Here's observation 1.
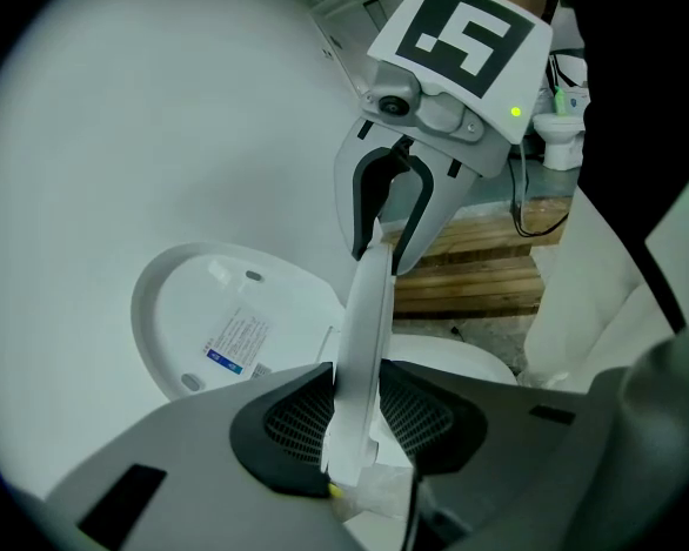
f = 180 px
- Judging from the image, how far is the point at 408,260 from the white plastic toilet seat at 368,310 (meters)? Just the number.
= 0.05
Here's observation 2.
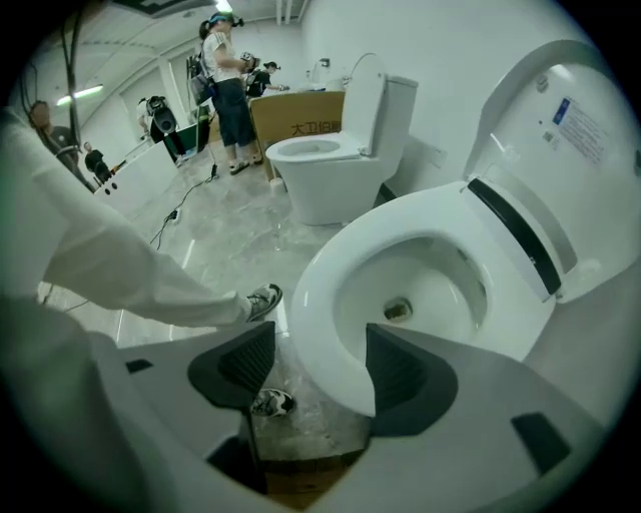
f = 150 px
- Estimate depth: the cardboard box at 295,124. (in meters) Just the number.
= 0.78
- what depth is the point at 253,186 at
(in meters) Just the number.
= 1.14
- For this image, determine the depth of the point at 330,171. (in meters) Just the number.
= 0.58
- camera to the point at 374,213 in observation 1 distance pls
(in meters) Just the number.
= 0.15
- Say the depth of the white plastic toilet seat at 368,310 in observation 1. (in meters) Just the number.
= 0.11
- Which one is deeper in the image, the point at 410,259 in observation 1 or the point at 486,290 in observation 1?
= point at 486,290 in observation 1
